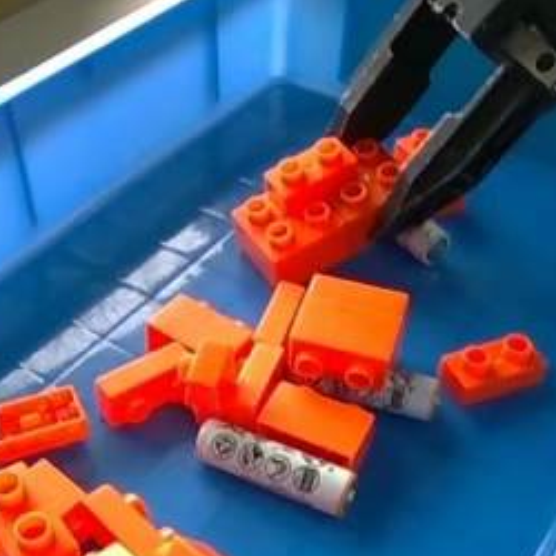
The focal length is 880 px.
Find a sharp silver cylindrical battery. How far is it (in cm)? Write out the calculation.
Position in the image: (263, 463)
Edges: (199, 437), (352, 497)
Span in the image = sqrt((352 - 199)^2 + (497 - 437)^2) = 164 px
Actual span ≈ 4.4 cm
Distance = focal length * actual span / span in the image = 880 * 4.4 / 164 = 23.6 cm
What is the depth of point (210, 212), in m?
0.328
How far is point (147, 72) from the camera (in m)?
0.326
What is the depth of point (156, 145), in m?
0.345
